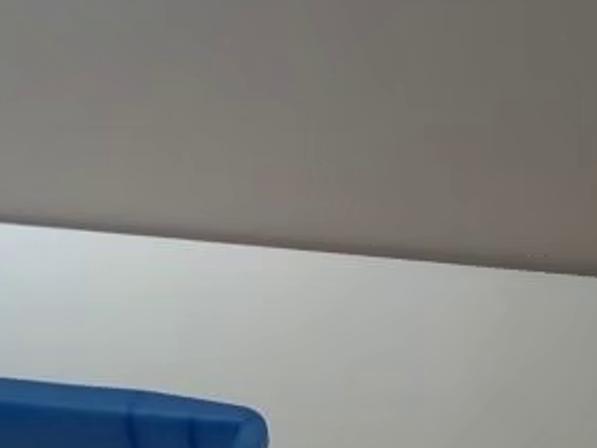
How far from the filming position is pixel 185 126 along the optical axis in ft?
1.798

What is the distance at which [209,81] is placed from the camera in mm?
529

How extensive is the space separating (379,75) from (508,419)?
215mm

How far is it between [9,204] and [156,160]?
119mm

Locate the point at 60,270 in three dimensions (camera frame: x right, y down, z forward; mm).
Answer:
(-145, 31, 544)

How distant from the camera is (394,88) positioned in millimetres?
499

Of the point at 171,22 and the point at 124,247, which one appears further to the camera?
the point at 124,247

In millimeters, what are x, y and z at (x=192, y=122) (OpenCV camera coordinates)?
(-63, -61, 545)

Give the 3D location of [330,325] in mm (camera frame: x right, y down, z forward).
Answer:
(18, 58, 474)

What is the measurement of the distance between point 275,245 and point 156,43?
0.470ft

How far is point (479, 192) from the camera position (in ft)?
1.688

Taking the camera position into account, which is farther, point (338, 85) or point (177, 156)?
point (177, 156)

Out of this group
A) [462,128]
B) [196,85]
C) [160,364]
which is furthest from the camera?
[196,85]

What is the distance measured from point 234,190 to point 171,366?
0.148 m

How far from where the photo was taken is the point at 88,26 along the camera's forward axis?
1.749 feet

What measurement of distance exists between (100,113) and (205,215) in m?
0.089

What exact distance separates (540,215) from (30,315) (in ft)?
1.010

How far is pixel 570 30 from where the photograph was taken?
0.455m

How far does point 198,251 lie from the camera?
0.556m

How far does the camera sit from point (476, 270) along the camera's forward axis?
51.1cm

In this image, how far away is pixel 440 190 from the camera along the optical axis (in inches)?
20.51

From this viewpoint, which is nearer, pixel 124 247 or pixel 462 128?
pixel 462 128

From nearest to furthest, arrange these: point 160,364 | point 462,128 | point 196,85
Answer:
point 160,364, point 462,128, point 196,85
